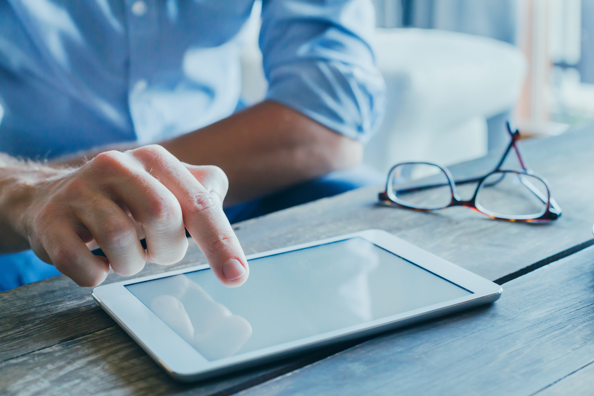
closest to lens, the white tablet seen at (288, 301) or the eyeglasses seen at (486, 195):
the white tablet
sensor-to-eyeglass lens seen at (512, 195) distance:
56.7cm
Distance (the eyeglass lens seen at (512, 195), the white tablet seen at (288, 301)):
23.6cm
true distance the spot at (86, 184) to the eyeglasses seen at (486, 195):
29.8cm
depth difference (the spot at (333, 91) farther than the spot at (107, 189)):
26.8cm
